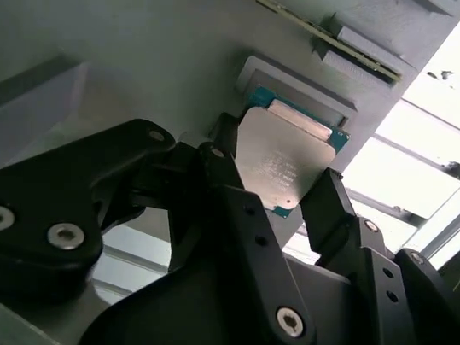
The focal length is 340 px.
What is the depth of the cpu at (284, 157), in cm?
15.2
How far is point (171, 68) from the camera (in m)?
0.16
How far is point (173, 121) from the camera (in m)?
0.18
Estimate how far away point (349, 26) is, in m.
0.15
